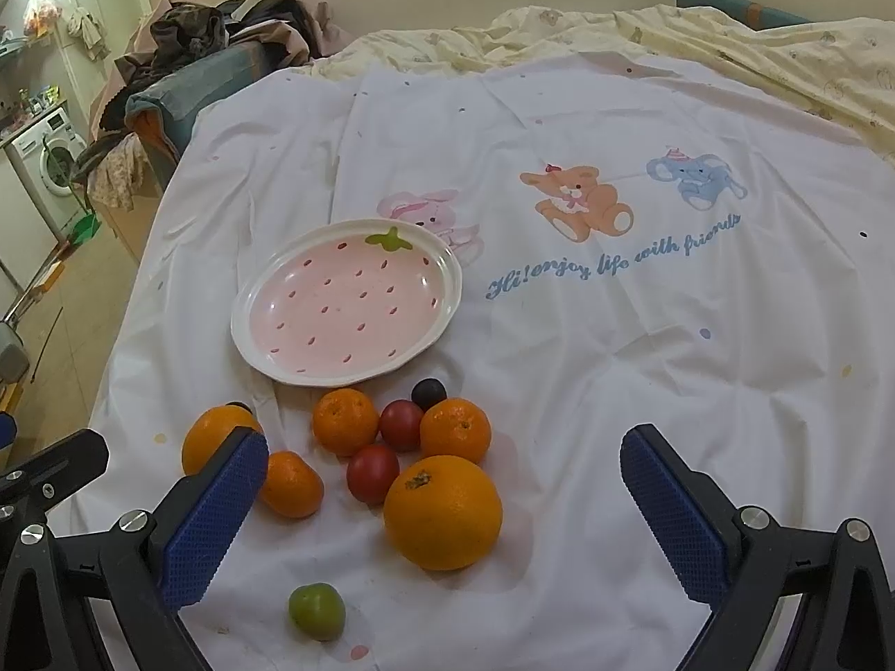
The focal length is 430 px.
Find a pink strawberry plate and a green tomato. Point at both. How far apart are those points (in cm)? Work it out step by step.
Pink strawberry plate: pixel (349, 301), depth ~ 37.1 cm
Green tomato: pixel (317, 611), depth ~ 16.2 cm
Difference in the image plane ~ 15.5 cm
Depth difference = 37.1 - 16.2 = 20.9 cm
Total distance = sqrt(difference in the image plane**2 + depth difference**2) = sqrt(15.5**2 + 20.9**2) = 26.0 cm
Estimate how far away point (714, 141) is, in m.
0.47
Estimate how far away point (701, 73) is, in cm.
66.5
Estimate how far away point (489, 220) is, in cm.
41.1
